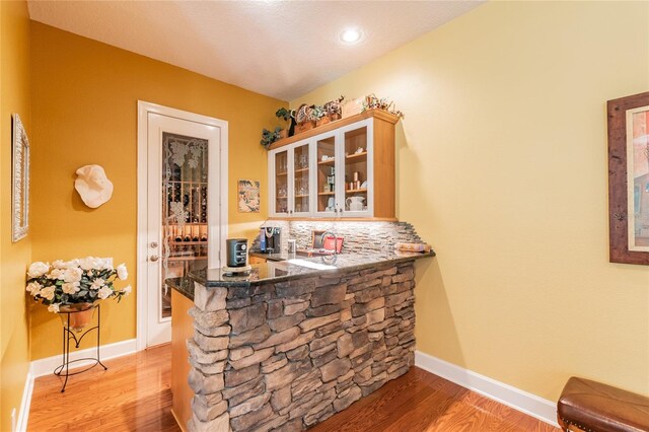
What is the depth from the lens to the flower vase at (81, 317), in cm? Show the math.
Opposite edges: (60, 309), (97, 309)
True size parallel to the image plane ≈ 30.5 cm
Size in pixels = 97 - 60 = 37 px
Focal length ≈ 300 px
Depth = focal length · true size / size in pixels = 300 · 30.5 / 37 = 247.3 cm
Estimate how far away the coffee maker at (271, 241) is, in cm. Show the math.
Opposite edges: (270, 226), (270, 253)
True size parallel to the image plane ≈ 34.5 cm
Size in pixels = 253 - 226 = 27 px
Depth = focal length · true size / size in pixels = 300 · 34.5 / 27 = 383.3 cm
